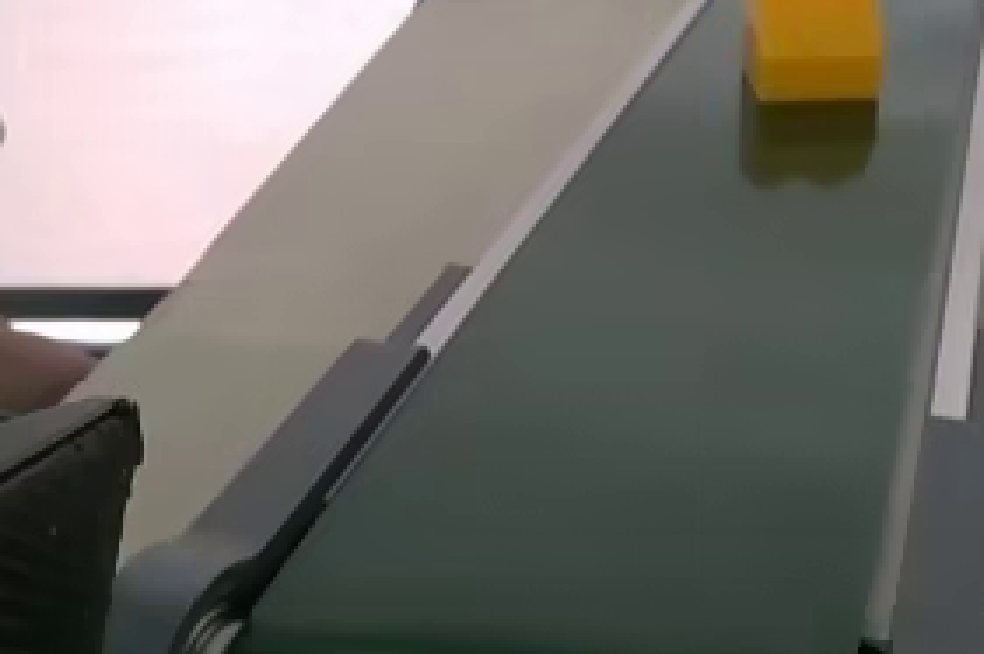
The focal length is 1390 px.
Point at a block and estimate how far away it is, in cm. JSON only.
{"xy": [817, 26], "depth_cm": 34.4}
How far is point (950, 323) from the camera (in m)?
0.250
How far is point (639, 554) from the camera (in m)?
0.190
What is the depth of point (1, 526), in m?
0.077
